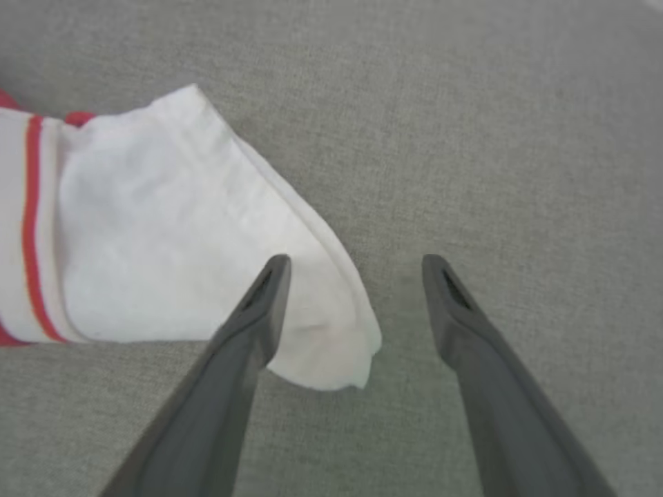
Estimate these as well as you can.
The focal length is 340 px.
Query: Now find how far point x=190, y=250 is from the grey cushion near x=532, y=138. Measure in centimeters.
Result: 17.1
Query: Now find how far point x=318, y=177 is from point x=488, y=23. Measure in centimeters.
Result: 14.9
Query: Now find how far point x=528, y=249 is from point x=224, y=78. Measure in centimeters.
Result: 16.1
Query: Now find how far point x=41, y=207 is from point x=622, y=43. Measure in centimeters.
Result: 32.5
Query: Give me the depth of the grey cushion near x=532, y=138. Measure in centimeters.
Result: 16.8
